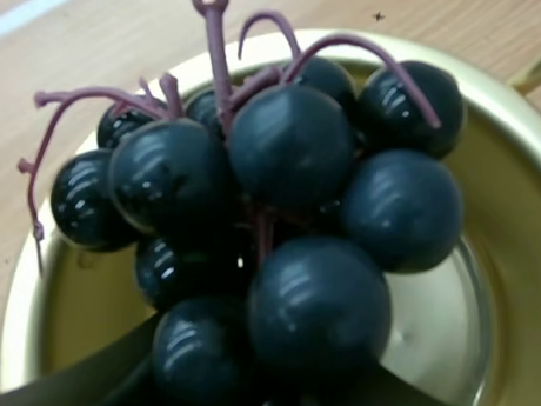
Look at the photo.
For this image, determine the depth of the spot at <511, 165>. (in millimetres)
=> 120 millimetres
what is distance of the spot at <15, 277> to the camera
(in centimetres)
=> 13 centimetres
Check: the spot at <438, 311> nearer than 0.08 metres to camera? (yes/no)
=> no
